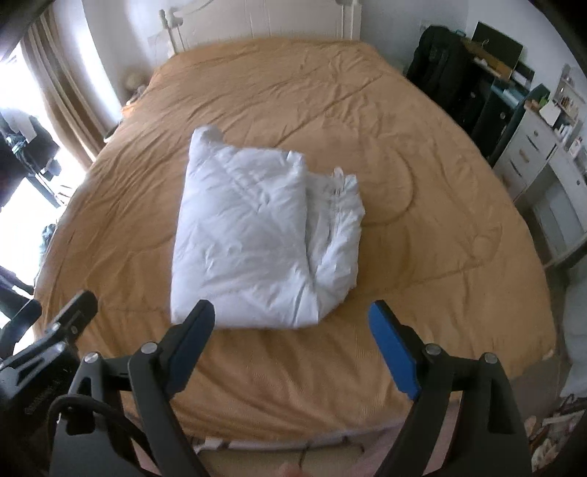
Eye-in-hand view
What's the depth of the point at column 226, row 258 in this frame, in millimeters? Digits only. 283
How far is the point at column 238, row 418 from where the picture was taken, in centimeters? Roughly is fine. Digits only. 25
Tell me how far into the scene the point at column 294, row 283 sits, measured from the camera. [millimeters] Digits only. 264
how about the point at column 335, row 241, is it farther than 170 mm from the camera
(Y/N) Y
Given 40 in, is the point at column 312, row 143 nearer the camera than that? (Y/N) Y
